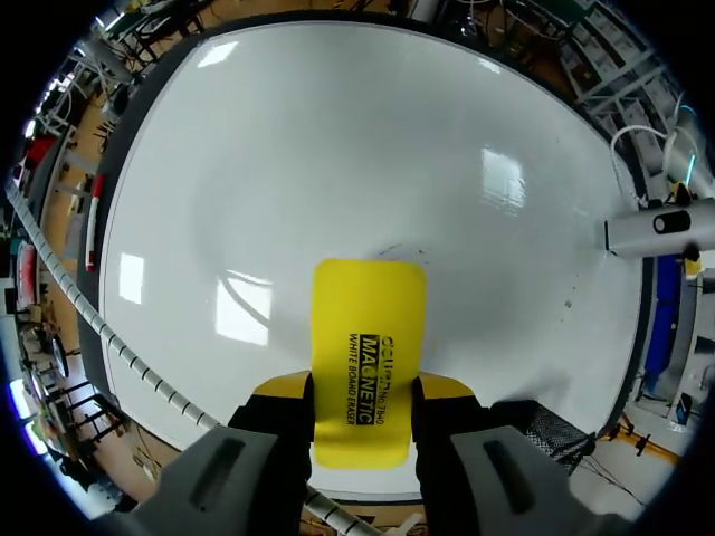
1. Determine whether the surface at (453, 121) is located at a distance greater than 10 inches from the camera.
Nope
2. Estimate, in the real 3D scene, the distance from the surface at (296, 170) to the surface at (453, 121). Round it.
6 inches
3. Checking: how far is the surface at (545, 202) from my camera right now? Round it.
7 inches
